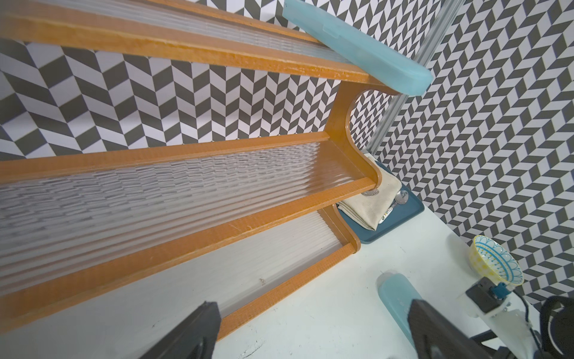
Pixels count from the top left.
For this image, determine the depth of the surface at [408, 146]. Answer: About 27.2 inches.
How far does the surface at [366, 118] lie from the point of view of this shot? Answer: About 25.0 inches.
In this image, which is closer: the surface at [521, 207] or the surface at [113, 118]? Answer: The surface at [113, 118].
does the surface at [369, 59] sit further than 5.5 inches away from the lens
Answer yes or no. Answer: Yes.
